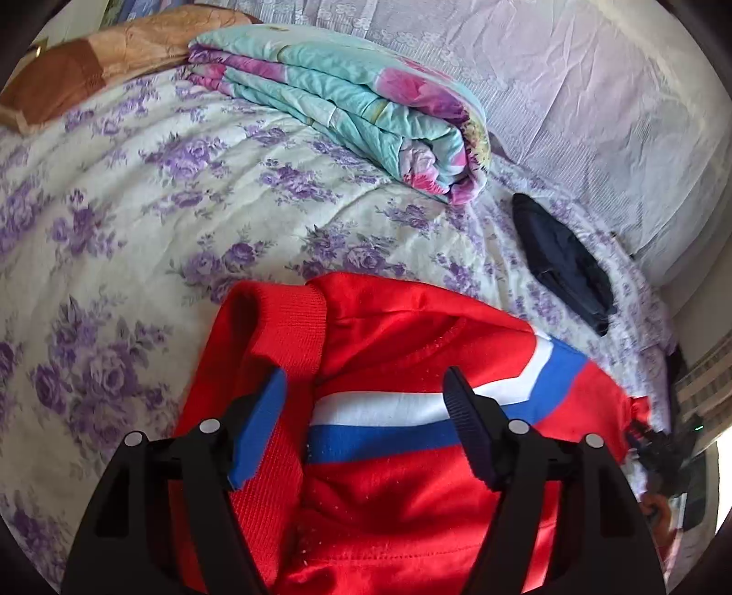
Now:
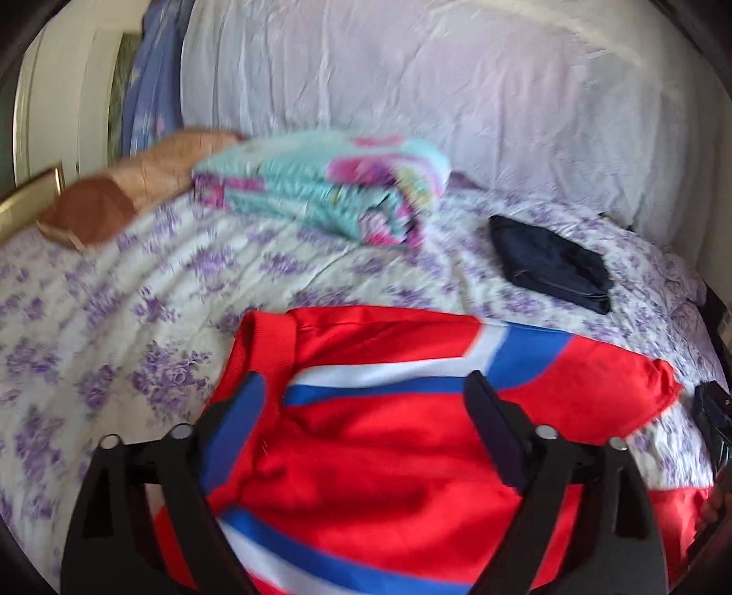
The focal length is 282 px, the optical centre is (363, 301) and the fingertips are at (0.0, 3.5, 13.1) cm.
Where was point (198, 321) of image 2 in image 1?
[150, 259]
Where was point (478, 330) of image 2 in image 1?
[534, 344]
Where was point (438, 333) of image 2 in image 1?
[504, 345]
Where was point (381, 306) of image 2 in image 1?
[440, 287]
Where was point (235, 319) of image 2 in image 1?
[215, 263]
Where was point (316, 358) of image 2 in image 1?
[356, 365]
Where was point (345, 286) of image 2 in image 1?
[382, 238]
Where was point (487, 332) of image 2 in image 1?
[539, 347]
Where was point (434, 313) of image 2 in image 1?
[491, 308]
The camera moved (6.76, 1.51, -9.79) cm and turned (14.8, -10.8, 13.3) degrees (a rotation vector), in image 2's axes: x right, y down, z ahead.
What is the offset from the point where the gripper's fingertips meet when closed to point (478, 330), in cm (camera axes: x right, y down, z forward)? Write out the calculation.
In image 1: (534, 344)
Lens distortion: too large to triangulate
Depth by eye ≈ 25.4 cm
Right of the camera ≈ 11.0 cm
Down from the camera ≈ 2.8 cm
From the fingertips = (right, down, depth) - fingertips = (11.0, 2.8, 25.4) - (0.0, 3.5, 13.1) = (11.0, -0.7, 12.3) cm
Is that point where the fingertips would close? no
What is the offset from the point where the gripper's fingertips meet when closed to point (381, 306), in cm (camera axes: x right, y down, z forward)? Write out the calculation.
In image 1: (440, 287)
Lens distortion: small
Without the rotation = (440, 287) rotated by (-14.8, 10.8, -13.3) degrees = (505, 336)
Disparity in x = 505 - 381 = 124 px
Pixels from centre = 505 - 363 = 142 px
Depth = (focal length · move right - pixels from centre · move ahead) / disparity = (282 · 6.76 - 142 · (-9.79)) / 124 = (1906.32 - (-1390.18)) / 124 = 3296.5 / 124 = 26.6 cm
Right of the camera = (x - centre x) · depth / focal length = (381 - 363) · 26.6 / 282 = 1.7 cm
Down from the camera = (y - centre y) · depth / focal length = (306 - 301) · 26.6 / 282 = 0.5 cm
From the fingertips = (right, down, depth) - fingertips = (1.7, 0.5, 26.6) - (0.0, 3.5, 13.1) = (1.7, -3.0, 13.5) cm
Is that point where the fingertips would close? no
